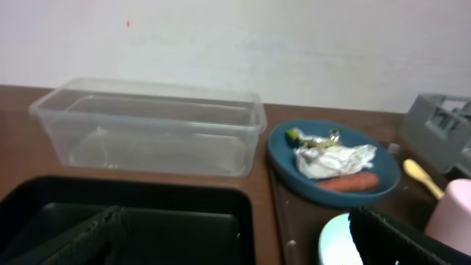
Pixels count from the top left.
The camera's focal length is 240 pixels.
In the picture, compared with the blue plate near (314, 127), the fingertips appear lower.
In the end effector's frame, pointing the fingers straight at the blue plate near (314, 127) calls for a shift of 15.2 cm to the right and 12.6 cm down.
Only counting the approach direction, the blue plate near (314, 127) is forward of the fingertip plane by 35.8 cm.
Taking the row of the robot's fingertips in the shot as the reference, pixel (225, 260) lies below it.
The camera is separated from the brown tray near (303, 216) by 32.5 cm.
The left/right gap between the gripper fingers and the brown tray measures 9.0 cm to the right.
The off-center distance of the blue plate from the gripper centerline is 15.2 cm to the right.
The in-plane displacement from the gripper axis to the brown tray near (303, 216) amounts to 9.0 cm to the right and 17.3 cm down.
